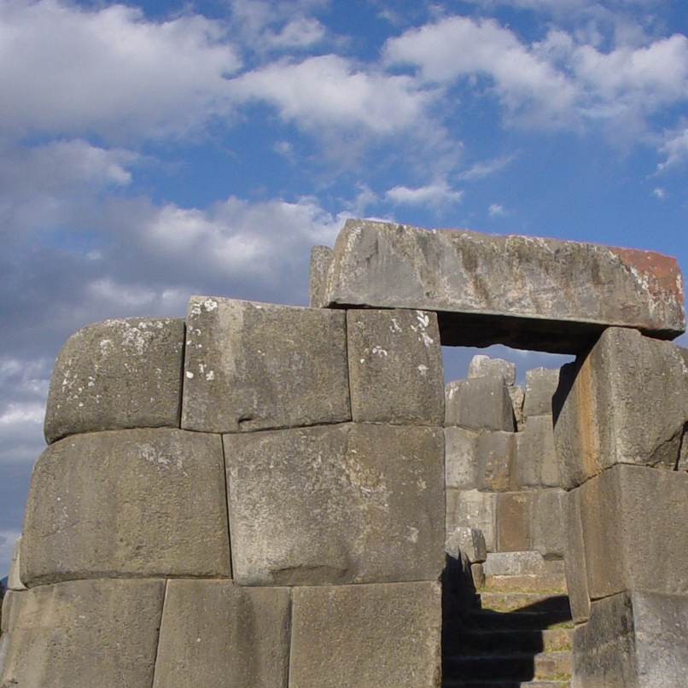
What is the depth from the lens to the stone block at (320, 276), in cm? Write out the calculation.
Edge pixels: (322, 245), (316, 307)
True span parallel to the image plane ≈ 34.7 cm
Span in pixels = √((322 − 316)² + (307 − 245)²) = 62 px
Focal length ≈ 1120 px
Distance = focal length × true span ÷ span in pixels = 1120 × 34.7 ÷ 62 = 626.8 cm
